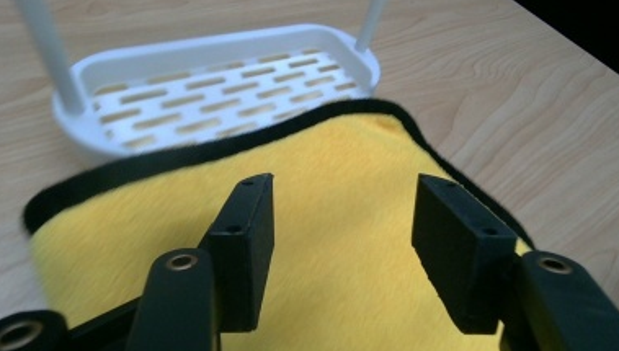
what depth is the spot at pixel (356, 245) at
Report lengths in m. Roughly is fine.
0.15
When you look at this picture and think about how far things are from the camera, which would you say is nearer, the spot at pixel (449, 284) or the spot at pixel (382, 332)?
spot at pixel (449, 284)
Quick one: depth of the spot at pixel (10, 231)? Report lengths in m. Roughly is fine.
0.13
